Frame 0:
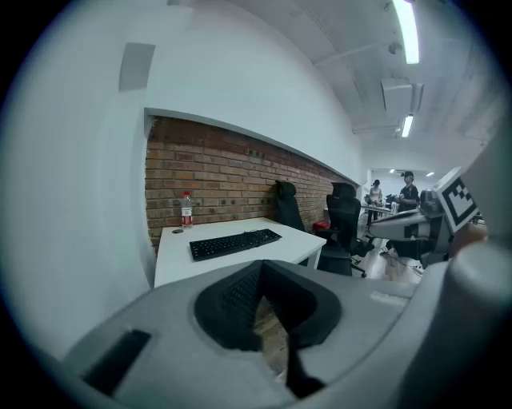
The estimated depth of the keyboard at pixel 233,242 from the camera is 0.52 metres.
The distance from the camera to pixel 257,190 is 1.04 metres.
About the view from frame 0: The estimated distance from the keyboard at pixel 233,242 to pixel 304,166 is 1.31 metres.
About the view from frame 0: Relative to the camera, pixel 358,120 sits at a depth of 2.24 metres.
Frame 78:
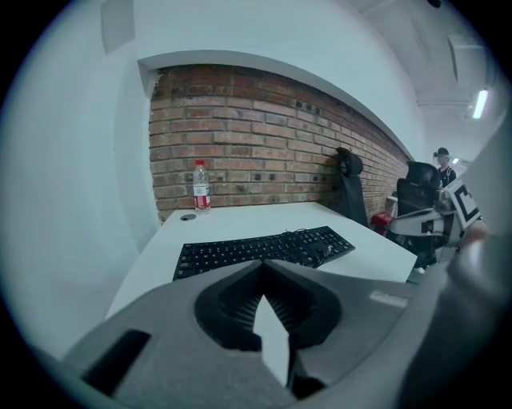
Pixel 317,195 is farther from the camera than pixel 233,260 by 0.49 metres.
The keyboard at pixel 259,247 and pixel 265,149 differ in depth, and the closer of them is the keyboard at pixel 259,247.
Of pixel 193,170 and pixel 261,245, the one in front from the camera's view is pixel 261,245.
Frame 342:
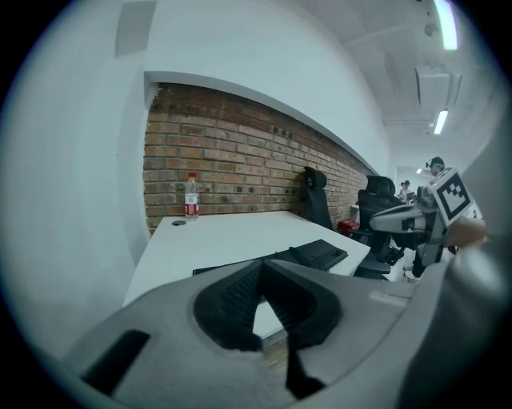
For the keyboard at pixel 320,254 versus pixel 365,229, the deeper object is pixel 365,229.
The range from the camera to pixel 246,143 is 0.65 metres.
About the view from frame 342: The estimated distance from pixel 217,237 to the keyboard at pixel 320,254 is 0.36 metres.
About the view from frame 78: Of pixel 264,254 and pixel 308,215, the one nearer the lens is pixel 264,254.
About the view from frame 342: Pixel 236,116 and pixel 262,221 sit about 0.60 metres from each other.
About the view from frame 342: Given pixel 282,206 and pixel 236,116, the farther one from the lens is pixel 282,206.
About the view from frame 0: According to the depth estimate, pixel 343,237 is 1.18 metres from the camera.
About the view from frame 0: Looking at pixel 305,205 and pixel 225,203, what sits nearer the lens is pixel 225,203.
